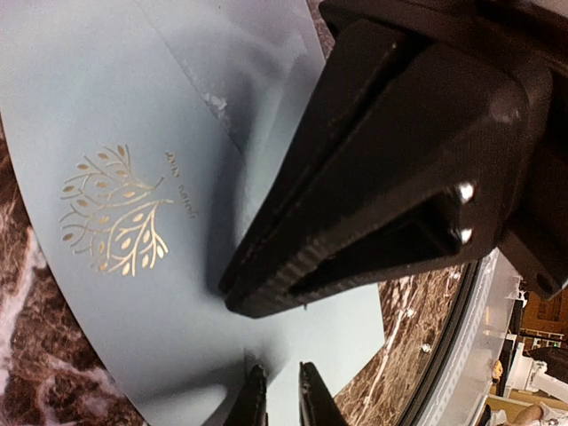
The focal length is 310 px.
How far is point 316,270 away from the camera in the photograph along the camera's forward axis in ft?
0.27

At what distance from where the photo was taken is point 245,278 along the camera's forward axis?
74mm

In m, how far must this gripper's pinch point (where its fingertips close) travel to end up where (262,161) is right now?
0.07

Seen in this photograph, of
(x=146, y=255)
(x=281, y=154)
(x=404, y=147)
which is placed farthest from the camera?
(x=281, y=154)

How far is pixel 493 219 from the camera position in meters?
0.06

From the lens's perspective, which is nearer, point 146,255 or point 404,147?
point 404,147

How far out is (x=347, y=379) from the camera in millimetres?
128

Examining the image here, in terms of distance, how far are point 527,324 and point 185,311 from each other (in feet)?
15.54

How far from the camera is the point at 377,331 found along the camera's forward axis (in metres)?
0.14

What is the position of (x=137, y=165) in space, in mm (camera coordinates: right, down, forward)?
(-35, -12, 70)

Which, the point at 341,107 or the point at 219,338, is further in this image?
the point at 219,338

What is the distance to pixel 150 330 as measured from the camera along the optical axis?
72 millimetres

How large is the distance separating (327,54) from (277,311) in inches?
3.93

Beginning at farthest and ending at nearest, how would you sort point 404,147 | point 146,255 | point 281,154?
point 281,154 → point 146,255 → point 404,147

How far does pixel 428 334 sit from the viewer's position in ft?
0.63

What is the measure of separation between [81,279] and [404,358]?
0.18 metres

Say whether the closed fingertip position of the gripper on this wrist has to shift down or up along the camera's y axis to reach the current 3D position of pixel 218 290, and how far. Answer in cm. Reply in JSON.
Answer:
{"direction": "up", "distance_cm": 3.2}

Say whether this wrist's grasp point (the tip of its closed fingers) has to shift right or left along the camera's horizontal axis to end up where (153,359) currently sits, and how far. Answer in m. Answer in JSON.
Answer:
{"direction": "left", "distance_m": 0.036}

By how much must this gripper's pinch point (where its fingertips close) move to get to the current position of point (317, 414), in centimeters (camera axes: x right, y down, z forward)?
(0.7, -0.6, -3.0)

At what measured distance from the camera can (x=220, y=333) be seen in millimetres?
85

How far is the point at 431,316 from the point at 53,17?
0.823 feet

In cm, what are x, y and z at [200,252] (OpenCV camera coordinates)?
(-2.1, 1.0, 8.1)

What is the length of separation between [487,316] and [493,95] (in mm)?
419

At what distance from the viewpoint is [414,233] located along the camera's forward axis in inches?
3.21

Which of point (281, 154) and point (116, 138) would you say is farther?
point (281, 154)

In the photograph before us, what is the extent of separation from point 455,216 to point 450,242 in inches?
0.60

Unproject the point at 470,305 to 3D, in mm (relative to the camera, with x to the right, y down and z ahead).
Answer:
(199, 94, 259)
